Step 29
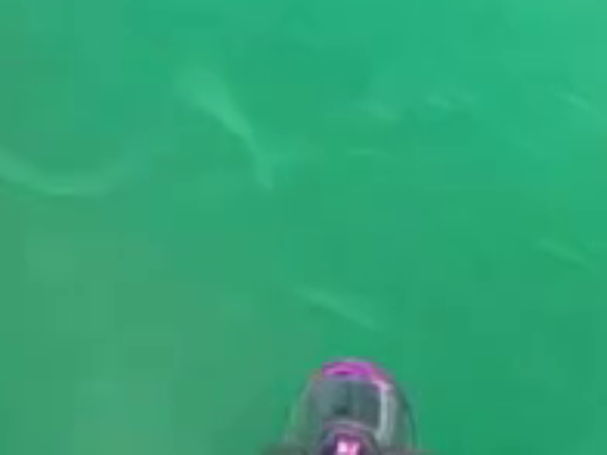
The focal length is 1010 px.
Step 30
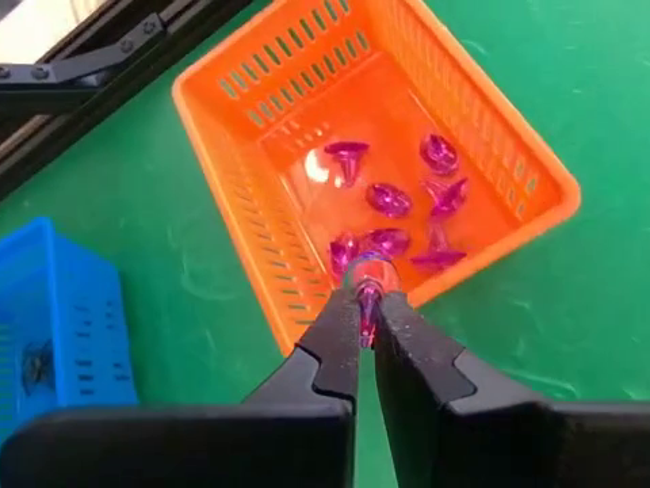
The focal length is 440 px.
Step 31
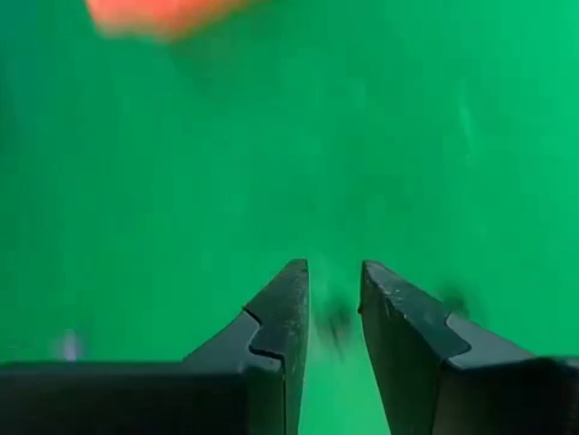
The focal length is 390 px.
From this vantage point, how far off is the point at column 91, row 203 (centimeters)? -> 25.0
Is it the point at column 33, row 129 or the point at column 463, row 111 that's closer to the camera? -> point at column 463, row 111
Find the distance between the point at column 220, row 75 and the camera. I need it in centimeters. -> 23.3
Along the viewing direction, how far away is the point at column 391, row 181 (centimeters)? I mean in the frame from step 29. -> 24.5
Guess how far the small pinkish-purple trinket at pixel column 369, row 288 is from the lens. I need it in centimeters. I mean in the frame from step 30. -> 10.2
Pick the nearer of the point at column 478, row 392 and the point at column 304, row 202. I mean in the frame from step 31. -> point at column 478, row 392
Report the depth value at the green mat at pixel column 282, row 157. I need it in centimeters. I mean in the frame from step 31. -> 23.2
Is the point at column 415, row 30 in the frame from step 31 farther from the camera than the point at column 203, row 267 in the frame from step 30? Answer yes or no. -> No.
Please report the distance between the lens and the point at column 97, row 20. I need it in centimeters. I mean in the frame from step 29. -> 26.9
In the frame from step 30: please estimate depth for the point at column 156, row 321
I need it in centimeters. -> 25.4
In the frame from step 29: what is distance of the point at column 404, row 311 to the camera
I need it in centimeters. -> 23.6
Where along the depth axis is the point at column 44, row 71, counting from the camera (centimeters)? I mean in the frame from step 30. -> 27.3
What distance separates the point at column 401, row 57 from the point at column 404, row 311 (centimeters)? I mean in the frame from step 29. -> 6.3
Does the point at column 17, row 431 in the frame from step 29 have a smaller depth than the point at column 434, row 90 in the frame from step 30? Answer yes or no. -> No.
